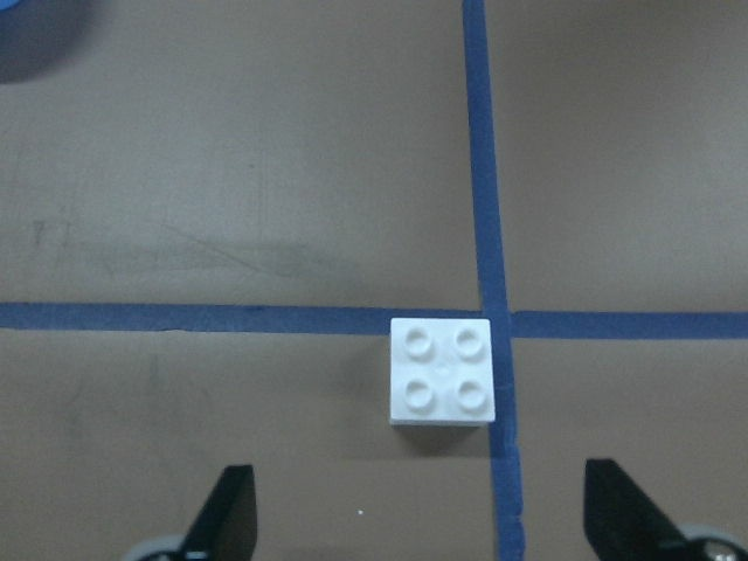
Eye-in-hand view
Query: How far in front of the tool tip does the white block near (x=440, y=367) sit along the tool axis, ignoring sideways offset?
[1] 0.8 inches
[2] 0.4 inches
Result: 2
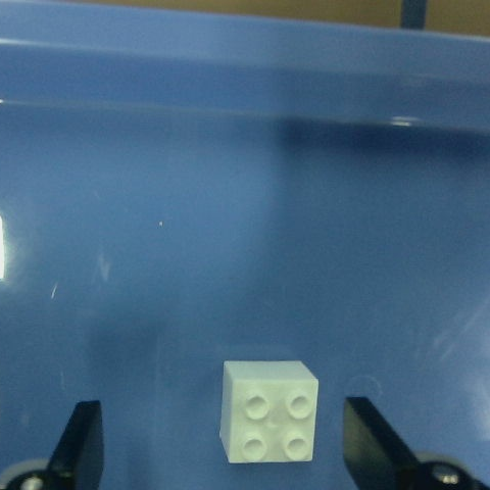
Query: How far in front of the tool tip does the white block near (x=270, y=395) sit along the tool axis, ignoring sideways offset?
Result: 0.6 inches
